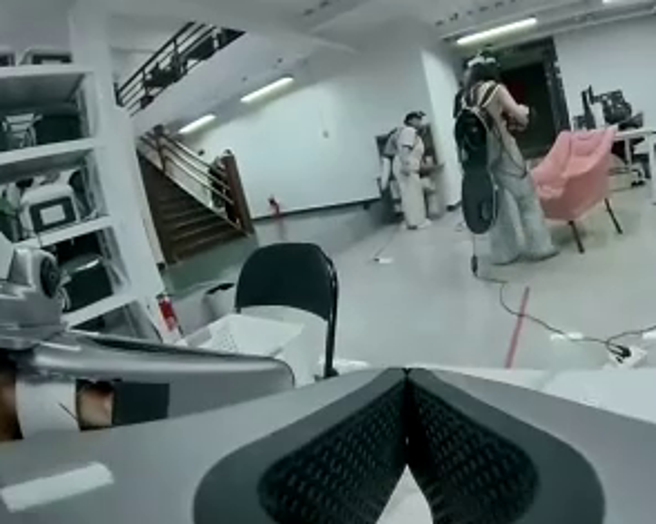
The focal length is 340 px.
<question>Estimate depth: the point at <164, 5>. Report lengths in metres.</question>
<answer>The range from the camera to the point at <164, 5> is 2.302 metres.</answer>
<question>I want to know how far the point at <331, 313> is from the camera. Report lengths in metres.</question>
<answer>In this image, the depth of the point at <331, 313> is roughly 0.847 metres.</answer>
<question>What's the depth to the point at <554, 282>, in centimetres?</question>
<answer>The point at <554, 282> lies at roughly 175.5 centimetres from the camera.</answer>
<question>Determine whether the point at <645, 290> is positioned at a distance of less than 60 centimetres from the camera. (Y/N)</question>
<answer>N.</answer>
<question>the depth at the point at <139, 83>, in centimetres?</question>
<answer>From where the picture was taken, the point at <139, 83> is about 621.0 centimetres away.</answer>
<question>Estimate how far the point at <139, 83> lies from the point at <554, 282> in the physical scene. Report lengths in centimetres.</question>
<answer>Measured in 3D, the distance from the point at <554, 282> to the point at <139, 83> is 788.8 centimetres.</answer>
